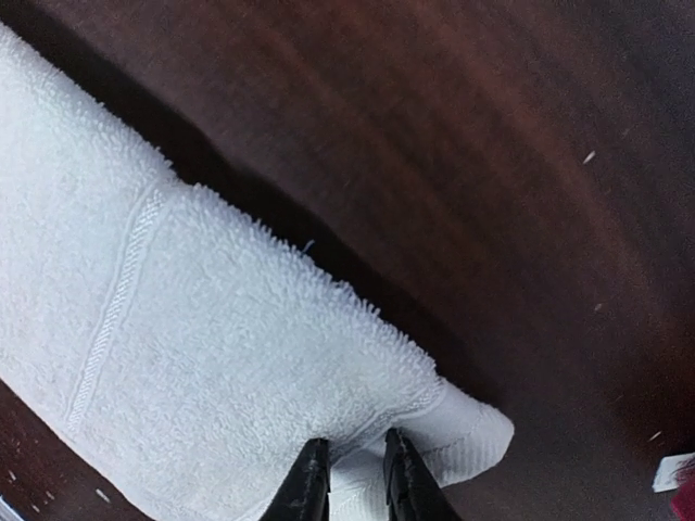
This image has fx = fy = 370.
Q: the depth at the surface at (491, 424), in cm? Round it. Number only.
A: 9
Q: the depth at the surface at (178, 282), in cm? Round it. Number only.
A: 8
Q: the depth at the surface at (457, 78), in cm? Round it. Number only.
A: 7
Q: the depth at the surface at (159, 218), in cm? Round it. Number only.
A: 8
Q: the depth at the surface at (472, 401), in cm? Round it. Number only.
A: 9
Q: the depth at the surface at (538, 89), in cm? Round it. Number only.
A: 7
